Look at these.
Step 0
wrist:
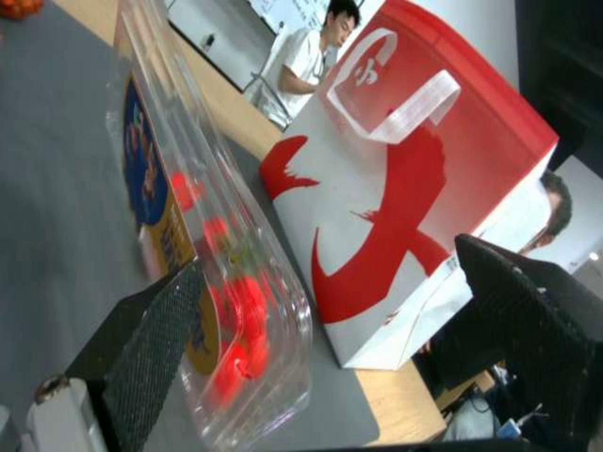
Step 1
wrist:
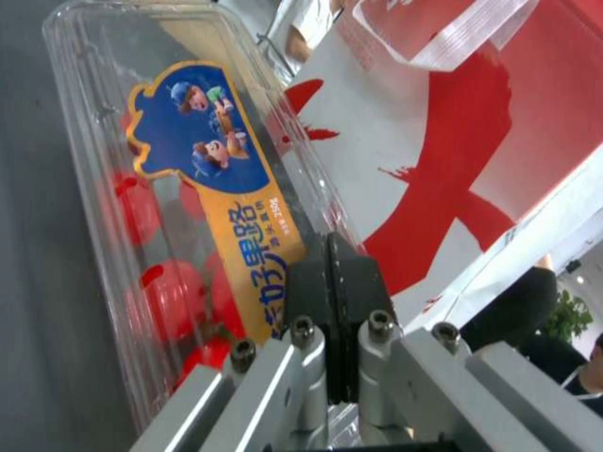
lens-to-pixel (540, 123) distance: 0.24 m
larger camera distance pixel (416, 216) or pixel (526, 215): Pixel (416, 216)
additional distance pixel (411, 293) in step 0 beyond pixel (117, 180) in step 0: 0.11 m
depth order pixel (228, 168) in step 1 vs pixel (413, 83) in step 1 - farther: Pixel (413, 83) in step 1
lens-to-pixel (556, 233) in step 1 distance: 0.34 m
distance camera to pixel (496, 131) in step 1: 0.25 m
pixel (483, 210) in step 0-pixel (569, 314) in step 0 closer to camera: Pixel (569, 314) in step 0
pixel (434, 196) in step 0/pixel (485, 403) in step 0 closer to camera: Pixel (434, 196) in step 0
